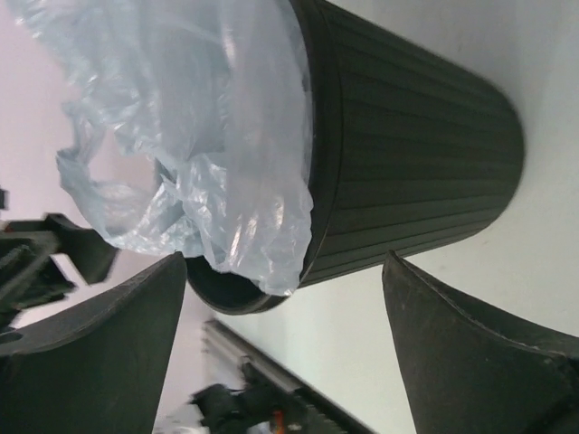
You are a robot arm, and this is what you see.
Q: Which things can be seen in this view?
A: Black bin, pale plastic bag, gripper fingers, blurry dark objects
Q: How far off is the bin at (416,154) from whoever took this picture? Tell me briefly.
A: Roughly 23.9 centimetres from the viewpoint.
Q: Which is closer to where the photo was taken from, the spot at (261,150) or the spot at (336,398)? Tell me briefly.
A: It's the spot at (261,150).
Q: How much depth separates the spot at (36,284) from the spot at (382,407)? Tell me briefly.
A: By about 14.0 centimetres.
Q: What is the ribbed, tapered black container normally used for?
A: Holding rubbish
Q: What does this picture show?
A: Two dark gripper fingers are in front of a ribbed black bin with a thin, pale plastic bag at its opening, with blurry dark objects in the background.
